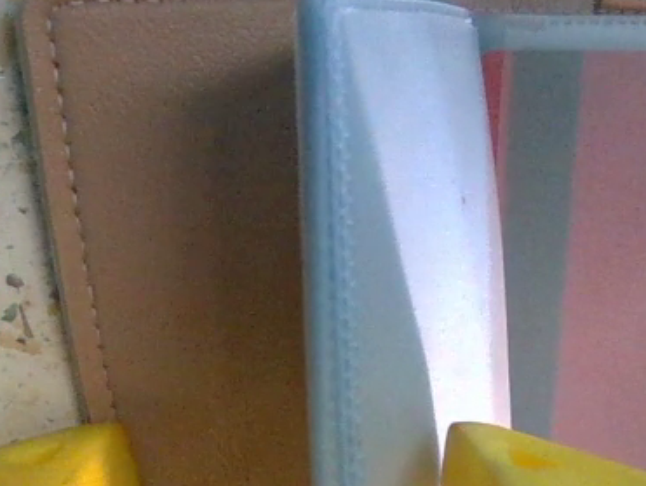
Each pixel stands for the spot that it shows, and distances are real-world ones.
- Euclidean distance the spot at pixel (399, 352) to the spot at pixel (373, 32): 41 mm
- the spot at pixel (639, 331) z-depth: 128 mm
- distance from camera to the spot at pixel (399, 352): 90 mm
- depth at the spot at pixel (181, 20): 83 mm
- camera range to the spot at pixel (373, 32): 82 mm
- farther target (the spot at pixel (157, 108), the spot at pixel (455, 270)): The spot at pixel (455, 270)
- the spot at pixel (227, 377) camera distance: 94 mm
